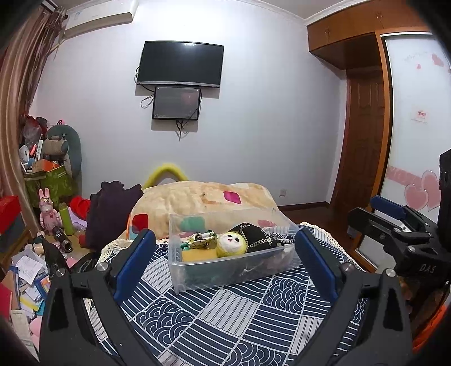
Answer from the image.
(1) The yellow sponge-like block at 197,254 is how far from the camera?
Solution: 25.8 centimetres.
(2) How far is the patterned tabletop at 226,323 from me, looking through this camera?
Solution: 19.2 centimetres.
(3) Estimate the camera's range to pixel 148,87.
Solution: 124.0 centimetres.
